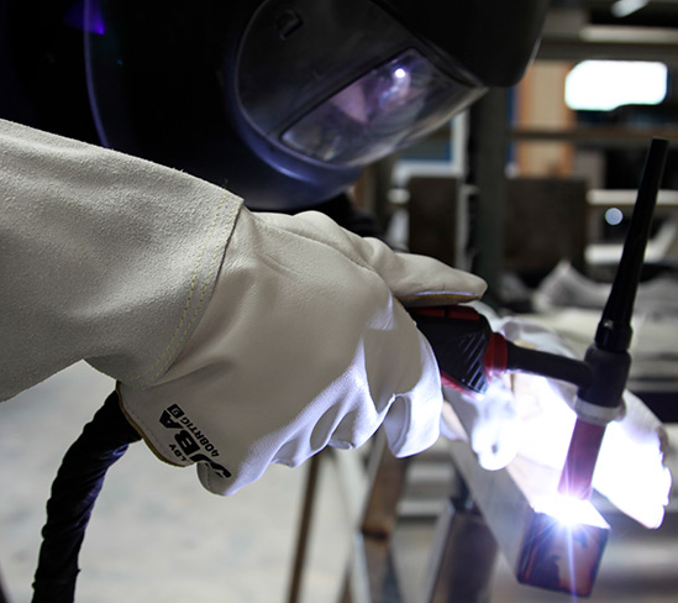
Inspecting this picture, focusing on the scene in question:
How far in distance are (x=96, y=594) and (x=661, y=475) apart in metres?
1.59

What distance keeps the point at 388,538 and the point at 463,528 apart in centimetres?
47

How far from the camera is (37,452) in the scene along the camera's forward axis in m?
2.54

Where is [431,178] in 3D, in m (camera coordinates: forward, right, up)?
(1.65, 0.22, 0.30)

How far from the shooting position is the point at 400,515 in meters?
2.04

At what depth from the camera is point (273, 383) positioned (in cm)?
40

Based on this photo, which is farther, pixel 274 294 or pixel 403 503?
pixel 403 503

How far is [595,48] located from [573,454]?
155 centimetres

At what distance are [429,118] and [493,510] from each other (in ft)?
1.32

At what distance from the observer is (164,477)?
2.32m

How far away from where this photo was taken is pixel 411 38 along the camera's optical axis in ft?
1.95

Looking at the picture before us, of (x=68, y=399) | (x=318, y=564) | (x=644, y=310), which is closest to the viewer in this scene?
(x=644, y=310)

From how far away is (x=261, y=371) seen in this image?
39 centimetres

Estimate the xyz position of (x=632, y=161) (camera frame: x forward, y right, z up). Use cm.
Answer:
(591, 255, 122)

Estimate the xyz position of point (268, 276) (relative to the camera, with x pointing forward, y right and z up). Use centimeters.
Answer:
(39, -4, 1)

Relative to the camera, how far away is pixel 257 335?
38 centimetres

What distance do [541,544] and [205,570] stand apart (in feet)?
5.01

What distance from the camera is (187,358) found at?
0.38m

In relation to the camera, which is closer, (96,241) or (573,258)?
(96,241)

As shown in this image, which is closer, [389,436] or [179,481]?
[389,436]

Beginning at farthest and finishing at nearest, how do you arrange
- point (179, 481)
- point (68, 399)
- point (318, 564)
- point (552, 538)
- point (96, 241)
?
point (68, 399) → point (179, 481) → point (318, 564) → point (552, 538) → point (96, 241)

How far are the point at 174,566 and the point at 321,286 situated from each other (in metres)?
1.65

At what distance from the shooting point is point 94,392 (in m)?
2.59
